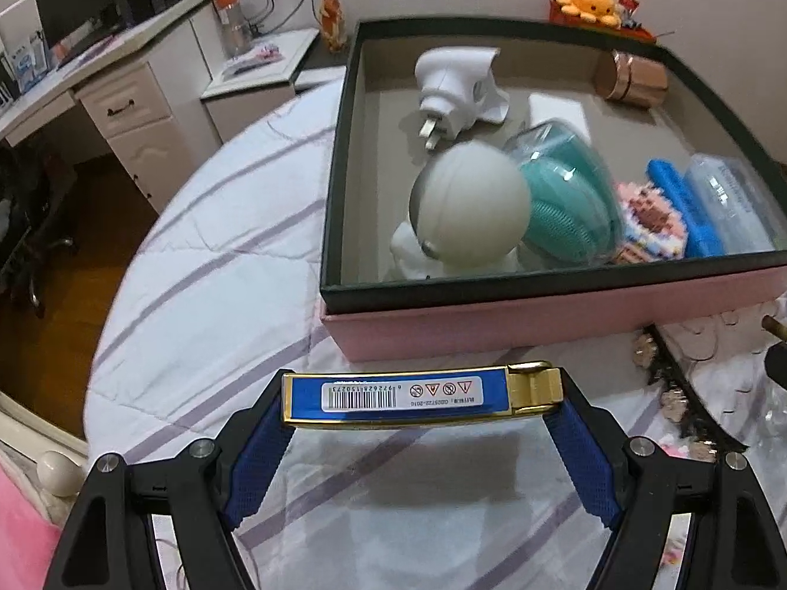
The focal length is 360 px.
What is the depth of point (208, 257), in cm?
18.0
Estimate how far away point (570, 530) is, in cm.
10.9
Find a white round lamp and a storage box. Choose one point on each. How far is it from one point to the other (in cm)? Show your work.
White round lamp: pixel (468, 207), depth ~ 11.1 cm
Storage box: pixel (545, 319), depth ~ 12.8 cm
Difference across the image ~ 4.9 cm
Depth difference = 12.8 - 11.1 = 1.7 cm
Distance = sqrt(difference across the image**2 + depth difference**2) = sqrt(4.9**2 + 1.7**2) = 5.2 cm
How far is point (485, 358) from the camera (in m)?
0.15
